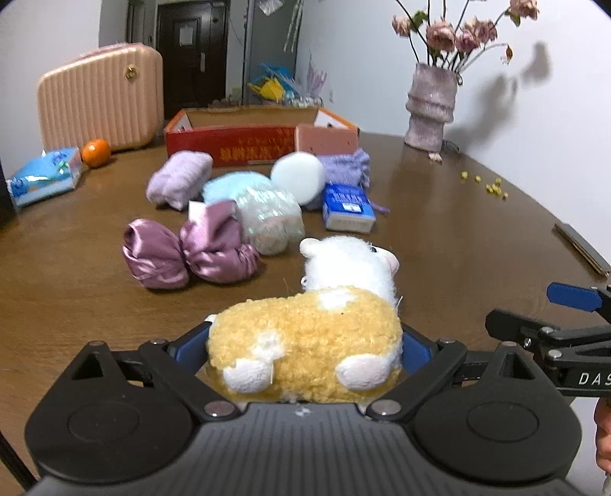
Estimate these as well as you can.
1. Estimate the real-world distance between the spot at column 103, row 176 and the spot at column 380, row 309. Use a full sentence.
The spot at column 380, row 309 lies at a distance from the spot at column 103, row 176 of about 0.512 m.
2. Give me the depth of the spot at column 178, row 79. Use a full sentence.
Measured from the camera, the spot at column 178, row 79 is 3.626 m away.
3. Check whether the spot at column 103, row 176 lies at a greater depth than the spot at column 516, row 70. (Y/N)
N
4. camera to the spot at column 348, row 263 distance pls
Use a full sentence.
Looking through the camera, the spot at column 348, row 263 is about 0.159 m away.
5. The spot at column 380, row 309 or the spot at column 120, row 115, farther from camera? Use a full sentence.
Seen from the camera, of the spot at column 380, row 309 and the spot at column 120, row 115 the further one is the spot at column 120, row 115.
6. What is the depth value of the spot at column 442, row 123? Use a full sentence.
From the viewpoint of this photo, the spot at column 442, row 123 is 0.636 m away.
